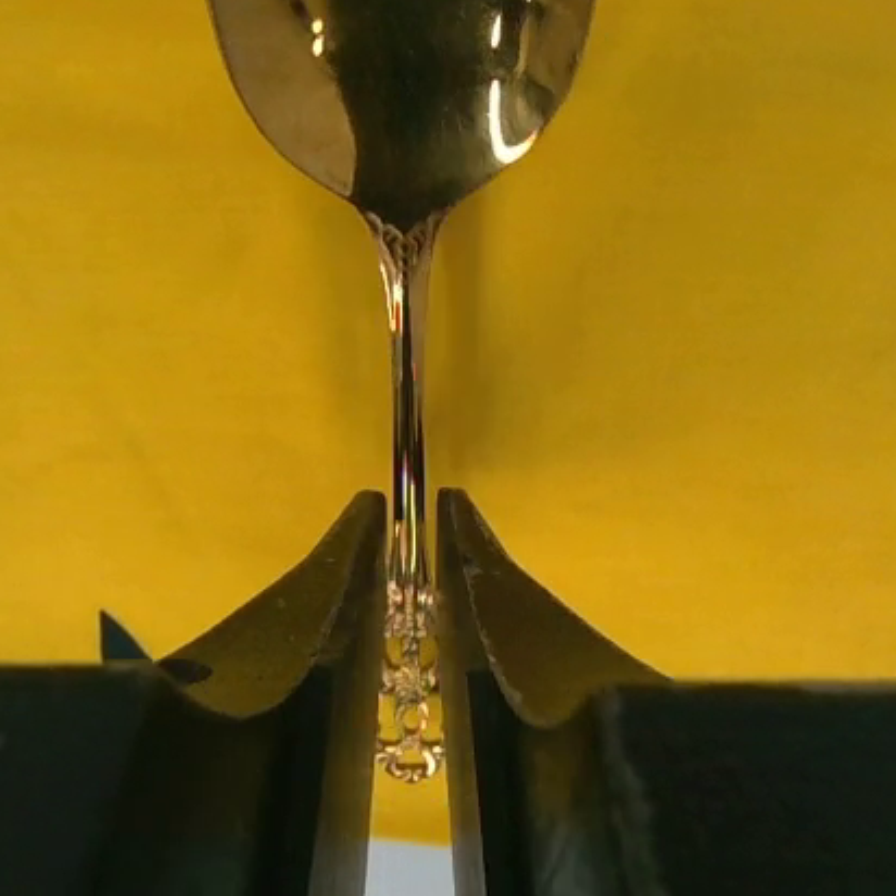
**How far are you from the spoon? Measure from the fingertips.**
8.3 centimetres

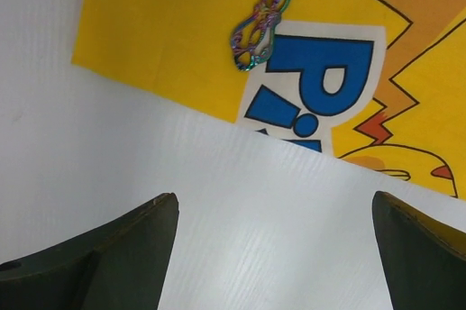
**How far are you from the iridescent utensil? Measure from the fingertips.**
10.0 centimetres

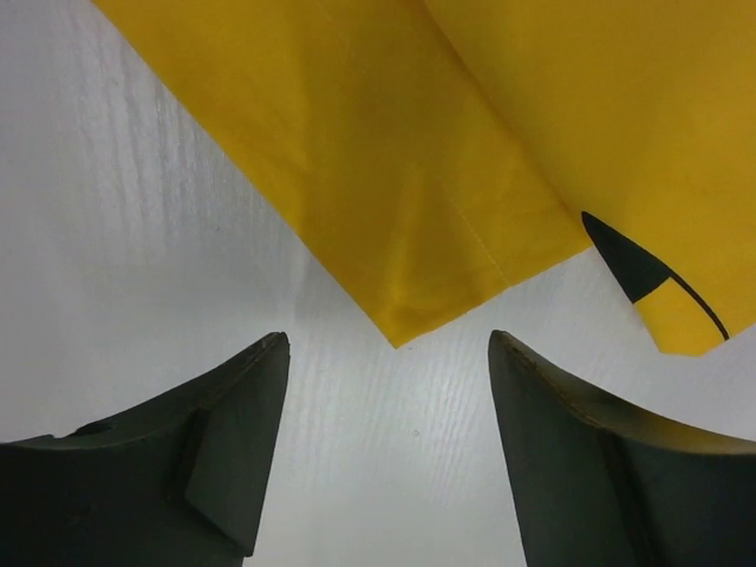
**How far are you from the yellow cloth seen at (434, 141)? Measure from the fingertips.**
6.4 centimetres

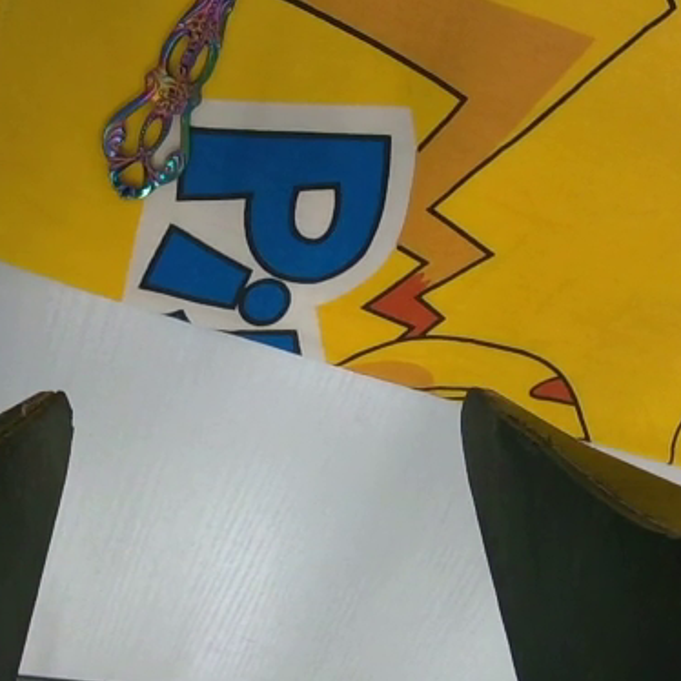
**How far are you from the iridescent utensil? Measure from the fingertips.**
10.9 centimetres

